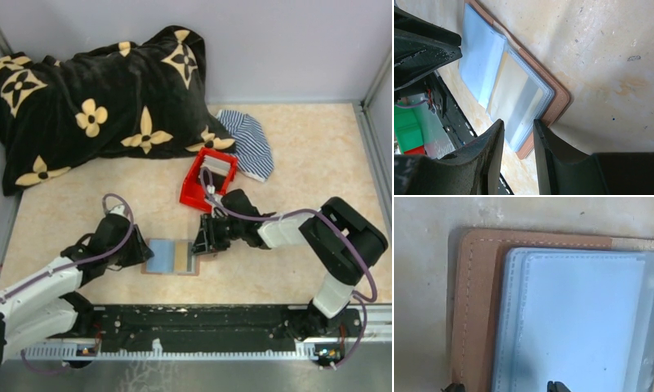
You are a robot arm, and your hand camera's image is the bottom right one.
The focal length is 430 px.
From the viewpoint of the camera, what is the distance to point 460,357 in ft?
0.483

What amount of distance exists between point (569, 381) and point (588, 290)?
0.036 m

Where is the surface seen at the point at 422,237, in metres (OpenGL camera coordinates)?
(-0.032, 0.017, -0.134)

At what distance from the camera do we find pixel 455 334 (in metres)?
0.145

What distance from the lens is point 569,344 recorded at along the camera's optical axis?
0.162 metres

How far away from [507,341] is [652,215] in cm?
7.7

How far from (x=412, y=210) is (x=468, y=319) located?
1.54 inches

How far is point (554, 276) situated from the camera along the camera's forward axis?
15.3 cm

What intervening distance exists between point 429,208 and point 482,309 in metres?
0.037

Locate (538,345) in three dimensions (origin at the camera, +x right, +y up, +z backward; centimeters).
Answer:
(0.5, -1.9, -15.6)

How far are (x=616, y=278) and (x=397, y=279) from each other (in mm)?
81

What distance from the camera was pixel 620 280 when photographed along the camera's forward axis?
167 millimetres

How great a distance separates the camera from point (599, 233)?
16.5cm

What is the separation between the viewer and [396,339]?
13.7 centimetres

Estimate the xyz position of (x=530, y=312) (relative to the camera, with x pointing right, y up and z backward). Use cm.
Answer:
(0.2, -0.7, -15.1)

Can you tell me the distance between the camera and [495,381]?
0.497 ft

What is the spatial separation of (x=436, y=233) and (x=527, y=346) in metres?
0.050

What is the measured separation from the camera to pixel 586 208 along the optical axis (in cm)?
16.0
